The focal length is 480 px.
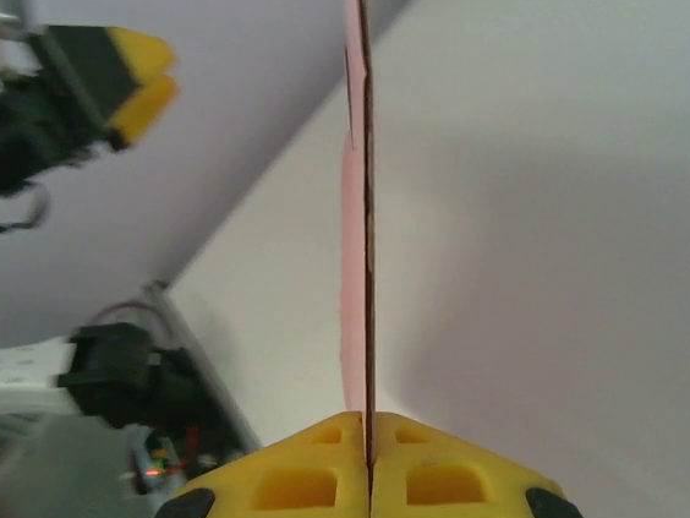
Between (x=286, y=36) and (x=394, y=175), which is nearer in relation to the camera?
(x=394, y=175)

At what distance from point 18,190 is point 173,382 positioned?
274mm

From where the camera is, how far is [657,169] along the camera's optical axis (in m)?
0.372

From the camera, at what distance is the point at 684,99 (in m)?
0.387

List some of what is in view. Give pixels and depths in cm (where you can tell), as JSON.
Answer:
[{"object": "card", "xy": [356, 203]}, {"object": "grip", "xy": [368, 430], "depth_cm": 7.6}]

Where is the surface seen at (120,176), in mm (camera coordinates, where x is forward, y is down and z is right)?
(724, -123, -336)

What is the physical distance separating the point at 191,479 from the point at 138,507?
91 millimetres

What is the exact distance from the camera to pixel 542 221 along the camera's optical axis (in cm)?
41.3

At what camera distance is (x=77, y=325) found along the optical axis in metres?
0.774

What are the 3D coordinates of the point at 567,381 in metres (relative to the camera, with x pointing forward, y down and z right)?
(0.334, 0.087, 0.158)

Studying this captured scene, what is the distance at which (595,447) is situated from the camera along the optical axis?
30.3cm

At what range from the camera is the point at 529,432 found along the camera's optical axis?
332 millimetres

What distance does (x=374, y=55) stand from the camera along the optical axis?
0.755 meters

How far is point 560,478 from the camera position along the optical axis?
30.6cm

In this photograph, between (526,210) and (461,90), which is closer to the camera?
(526,210)

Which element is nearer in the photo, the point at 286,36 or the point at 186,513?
the point at 186,513

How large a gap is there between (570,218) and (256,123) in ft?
1.803

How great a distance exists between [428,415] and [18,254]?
0.625 m
